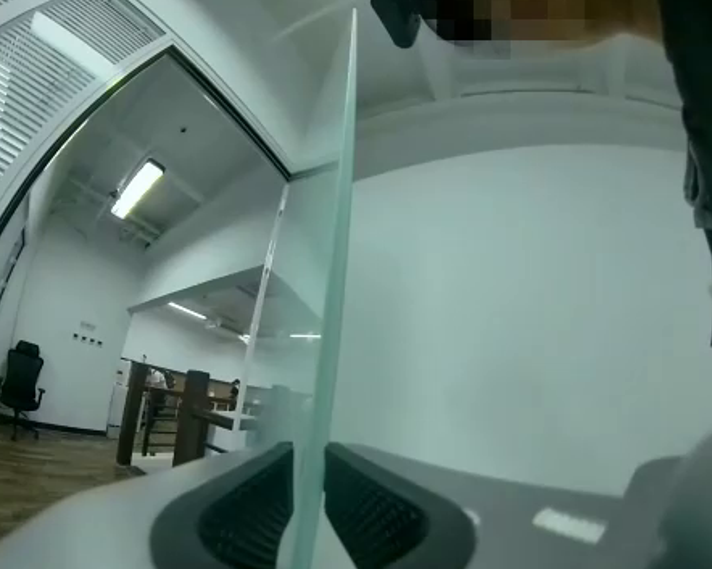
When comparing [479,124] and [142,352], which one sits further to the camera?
[142,352]

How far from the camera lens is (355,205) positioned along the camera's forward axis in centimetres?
125.0

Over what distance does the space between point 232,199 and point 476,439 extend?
8.510 feet

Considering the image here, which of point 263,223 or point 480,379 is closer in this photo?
point 480,379

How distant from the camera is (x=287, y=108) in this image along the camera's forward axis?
111.0 cm

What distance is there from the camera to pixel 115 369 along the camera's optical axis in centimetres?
203.9

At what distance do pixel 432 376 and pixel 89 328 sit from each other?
3.596 m

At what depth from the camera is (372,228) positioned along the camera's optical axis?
1140mm

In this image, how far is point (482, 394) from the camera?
709 mm

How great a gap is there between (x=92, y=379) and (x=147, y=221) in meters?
2.201

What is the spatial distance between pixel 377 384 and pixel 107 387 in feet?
11.248

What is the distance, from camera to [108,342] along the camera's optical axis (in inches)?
80.35

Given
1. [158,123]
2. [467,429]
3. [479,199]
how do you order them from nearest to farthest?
[467,429] < [479,199] < [158,123]

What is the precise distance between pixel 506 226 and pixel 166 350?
12.849 ft

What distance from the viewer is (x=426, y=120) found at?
158.7 centimetres

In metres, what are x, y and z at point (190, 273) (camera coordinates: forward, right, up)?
(1.938, -1.501, 0.152)

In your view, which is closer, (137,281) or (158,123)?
(158,123)

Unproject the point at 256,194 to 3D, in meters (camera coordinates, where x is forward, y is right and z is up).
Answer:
(2.045, -0.854, 0.836)

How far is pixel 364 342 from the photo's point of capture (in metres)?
0.903

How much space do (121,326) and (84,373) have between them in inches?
30.67

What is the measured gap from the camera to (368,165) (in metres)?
1.543

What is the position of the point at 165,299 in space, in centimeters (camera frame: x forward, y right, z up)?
(205.9, -196.4, -8.6)

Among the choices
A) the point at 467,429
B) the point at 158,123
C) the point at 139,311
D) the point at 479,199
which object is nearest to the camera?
the point at 467,429
